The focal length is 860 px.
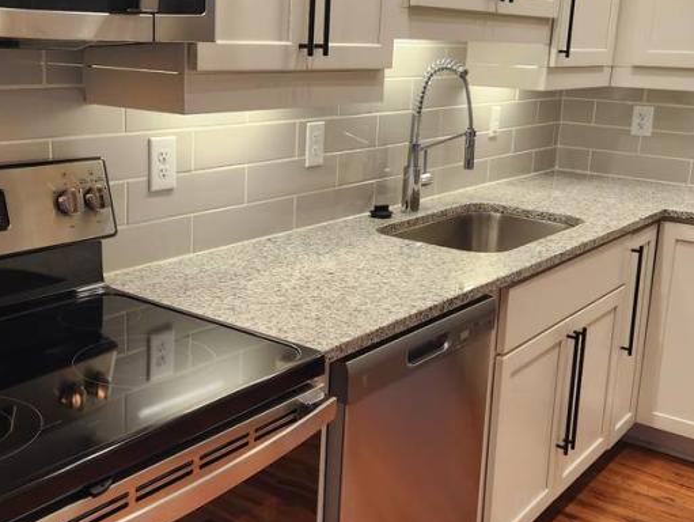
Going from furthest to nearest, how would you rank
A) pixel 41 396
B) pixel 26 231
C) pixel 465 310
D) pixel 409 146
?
1. pixel 409 146
2. pixel 465 310
3. pixel 26 231
4. pixel 41 396

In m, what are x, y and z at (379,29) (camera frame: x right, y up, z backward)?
(0.07, 0.51, -1.88)

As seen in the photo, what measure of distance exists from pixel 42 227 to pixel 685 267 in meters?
2.11

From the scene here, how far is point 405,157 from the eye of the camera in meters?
2.62

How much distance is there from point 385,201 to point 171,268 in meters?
0.89

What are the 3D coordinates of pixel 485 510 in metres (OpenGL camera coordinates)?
(0.33, -0.60, -2.16)

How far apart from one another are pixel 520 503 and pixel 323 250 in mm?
852

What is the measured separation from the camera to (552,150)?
3491 millimetres

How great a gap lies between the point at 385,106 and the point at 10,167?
124cm

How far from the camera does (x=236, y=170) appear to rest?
6.61ft

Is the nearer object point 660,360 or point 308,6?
point 308,6

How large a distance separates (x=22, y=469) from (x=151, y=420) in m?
0.20

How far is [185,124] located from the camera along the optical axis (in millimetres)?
1854

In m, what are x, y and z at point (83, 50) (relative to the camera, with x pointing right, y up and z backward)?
(-0.51, 0.40, -1.61)

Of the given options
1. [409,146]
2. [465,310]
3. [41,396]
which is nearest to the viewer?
[41,396]

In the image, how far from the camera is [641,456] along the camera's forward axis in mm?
3139

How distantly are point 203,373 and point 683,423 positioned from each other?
2.16 meters

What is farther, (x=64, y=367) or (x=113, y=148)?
(x=113, y=148)

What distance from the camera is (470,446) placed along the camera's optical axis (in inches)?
77.7

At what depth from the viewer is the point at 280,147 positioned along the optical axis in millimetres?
2130

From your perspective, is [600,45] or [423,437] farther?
[600,45]

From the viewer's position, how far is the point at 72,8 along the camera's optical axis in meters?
1.20

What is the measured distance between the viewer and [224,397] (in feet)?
4.08
